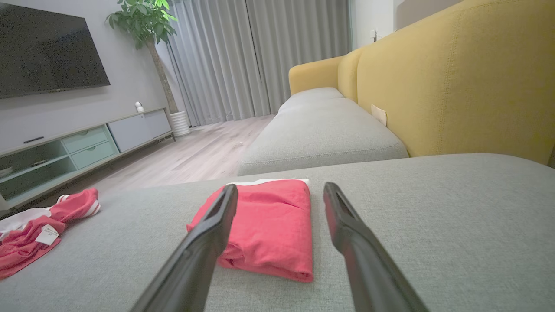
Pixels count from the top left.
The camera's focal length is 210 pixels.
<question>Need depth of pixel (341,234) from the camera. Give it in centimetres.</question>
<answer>8.1 centimetres</answer>
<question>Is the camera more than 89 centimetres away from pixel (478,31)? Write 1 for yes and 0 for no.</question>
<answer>0</answer>
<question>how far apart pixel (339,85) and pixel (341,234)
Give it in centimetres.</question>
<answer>270.5 centimetres</answer>
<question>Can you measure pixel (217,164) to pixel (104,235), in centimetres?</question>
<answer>148.9 centimetres</answer>
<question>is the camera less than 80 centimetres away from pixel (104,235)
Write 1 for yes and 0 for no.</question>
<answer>1</answer>
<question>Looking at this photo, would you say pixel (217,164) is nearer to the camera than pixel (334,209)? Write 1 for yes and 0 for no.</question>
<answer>0</answer>
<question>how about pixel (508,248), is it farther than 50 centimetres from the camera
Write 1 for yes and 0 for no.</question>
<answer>0</answer>
